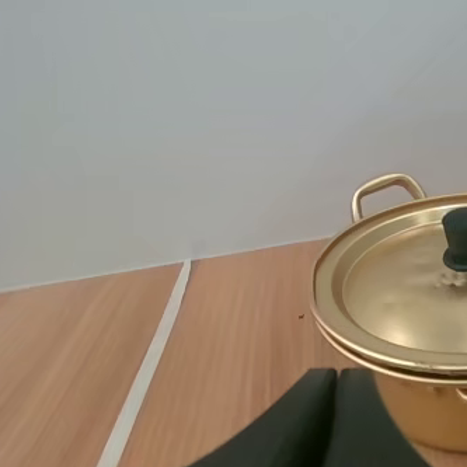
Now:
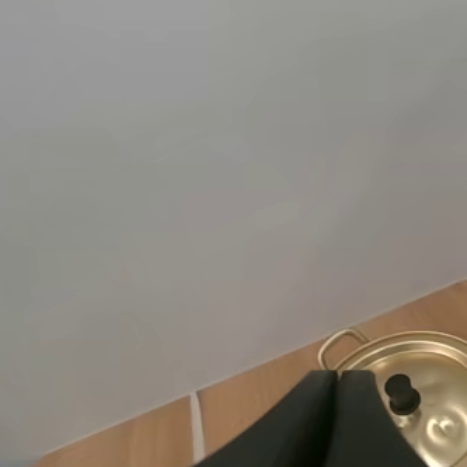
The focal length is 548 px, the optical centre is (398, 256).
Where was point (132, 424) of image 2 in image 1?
[104, 280]
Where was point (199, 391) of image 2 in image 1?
[195, 261]
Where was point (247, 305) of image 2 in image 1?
[279, 149]
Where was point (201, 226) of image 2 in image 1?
[241, 7]
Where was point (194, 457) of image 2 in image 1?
[159, 328]
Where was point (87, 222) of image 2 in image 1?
out of view
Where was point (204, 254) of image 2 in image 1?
[238, 53]
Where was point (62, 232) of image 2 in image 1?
out of view
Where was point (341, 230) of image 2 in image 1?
[422, 70]
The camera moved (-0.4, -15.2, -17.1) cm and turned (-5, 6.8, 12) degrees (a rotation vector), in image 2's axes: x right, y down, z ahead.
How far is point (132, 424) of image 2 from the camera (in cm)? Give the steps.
Same point in image 1: (104, 280)
Lens distortion: small
Without the rotation = (104, 280) rotated by (5, -6.8, -12) degrees = (24, 304)
Parallax in y = 304 - 424 = -120 px
Pixels from centre = 304 - 256 = 48 px
Depth = (focal length * move down - pixels from centre * move ahead) / parallax = (548 * (-15.2) - 48 * (-17.1)) / (-120) = (-8329.6 - (-820.8)) / (-120) = -7508.8 / (-120) = 62.6 cm
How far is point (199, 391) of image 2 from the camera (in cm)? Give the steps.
Same point in image 1: (195, 261)
Lens distortion: small
Without the rotation = (195, 261) rotated by (5, -6.8, -12) degrees = (119, 264)
Parallax in y = 264 - 391 = -127 px
Pixels from centre = 264 - 256 = 8 px
Depth = (focal length * move down - pixels from centre * move ahead) / parallax = (548 * (-15.2) - 8 * (-17.1)) / (-127) = (-8329.6 - (-136.8)) / (-127) = -8192.8 / (-127) = 64.5 cm
